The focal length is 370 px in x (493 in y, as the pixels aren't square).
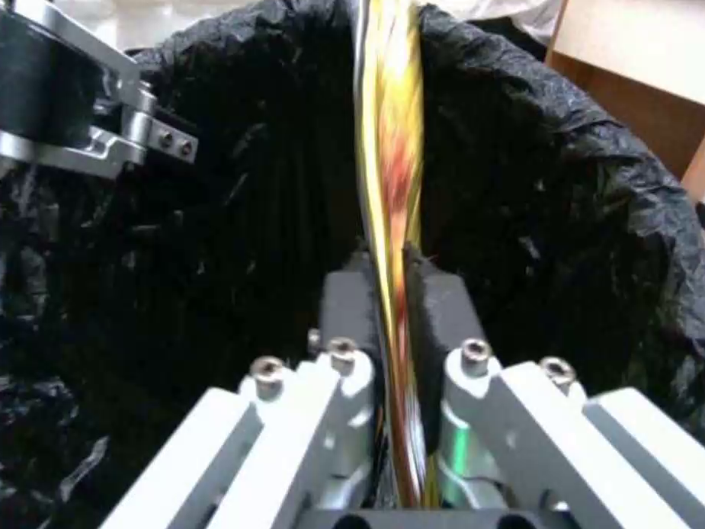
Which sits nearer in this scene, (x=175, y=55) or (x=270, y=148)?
(x=175, y=55)

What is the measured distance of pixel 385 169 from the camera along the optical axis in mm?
129

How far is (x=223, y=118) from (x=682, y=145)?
1095 millimetres

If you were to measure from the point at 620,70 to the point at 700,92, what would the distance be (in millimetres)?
156

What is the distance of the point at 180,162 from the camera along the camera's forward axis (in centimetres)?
19.1

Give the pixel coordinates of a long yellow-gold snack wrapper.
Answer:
(390,139)

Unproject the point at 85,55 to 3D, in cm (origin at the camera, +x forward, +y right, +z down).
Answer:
(13.4, -9.5, -5.6)

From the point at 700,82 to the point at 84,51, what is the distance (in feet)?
3.48

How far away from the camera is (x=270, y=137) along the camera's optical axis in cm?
22.4

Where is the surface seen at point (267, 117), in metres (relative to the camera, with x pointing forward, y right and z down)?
(0.219, -0.049, -0.065)

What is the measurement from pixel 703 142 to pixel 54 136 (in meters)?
1.11

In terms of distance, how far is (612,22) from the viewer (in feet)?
2.84

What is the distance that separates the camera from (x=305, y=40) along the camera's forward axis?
205 millimetres

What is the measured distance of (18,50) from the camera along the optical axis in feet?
0.40

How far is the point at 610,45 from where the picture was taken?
0.88 metres

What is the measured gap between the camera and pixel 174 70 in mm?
186
